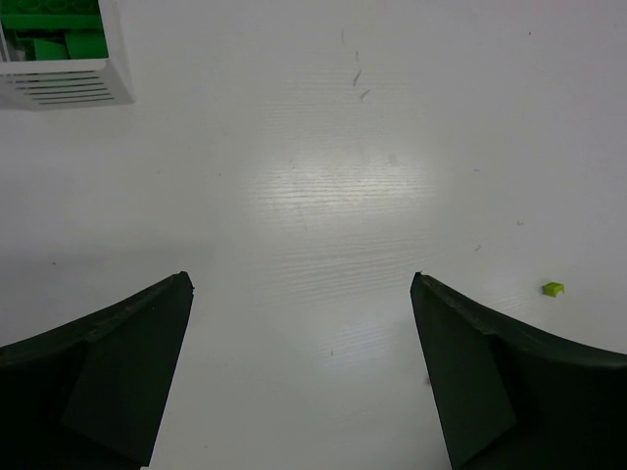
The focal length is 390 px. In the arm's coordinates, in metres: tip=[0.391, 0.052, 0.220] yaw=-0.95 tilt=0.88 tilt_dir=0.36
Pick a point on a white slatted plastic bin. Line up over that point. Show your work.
White slatted plastic bin: at (69, 82)
Going straight down, the gripper lands at: (240, 249)
Gap right in the image ≈ -0.113 m
Gap up in the image ≈ 0.113 m
Image right, in the arm's axes = (cos(yaw), sin(yaw)) = (cos(-0.95), sin(-0.95)) = (0.582, -0.813)
Image up, in the arm's axes = (-sin(yaw), cos(yaw)) = (0.813, 0.582)
Move = gap right × image right + gap up × image up = -0.113 × (0.582, -0.813) + 0.113 × (0.813, 0.582) = (0.026, 0.158) m
Target = tip + move = (0.391, 0.052) + (0.026, 0.158) = (0.417, 0.210) m
Length of the move = √(0.026² + 0.158²) = 0.160 m
Lined up before the move (within 0.02 m)? 0.160 ≥ 0.02, so no
